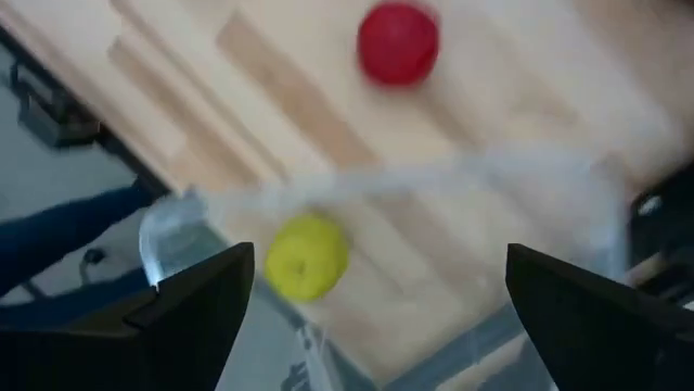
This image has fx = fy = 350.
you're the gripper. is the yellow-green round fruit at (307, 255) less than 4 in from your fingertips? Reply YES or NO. NO.
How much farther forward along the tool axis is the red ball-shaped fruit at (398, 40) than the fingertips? 16.7 cm.
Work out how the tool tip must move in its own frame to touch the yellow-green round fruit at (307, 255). 4.3 cm to the left; 8.7 cm down; 15.2 cm forward.
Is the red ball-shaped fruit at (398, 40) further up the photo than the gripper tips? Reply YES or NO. YES.
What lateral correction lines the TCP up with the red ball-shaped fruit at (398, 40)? 2.4 cm to the right.
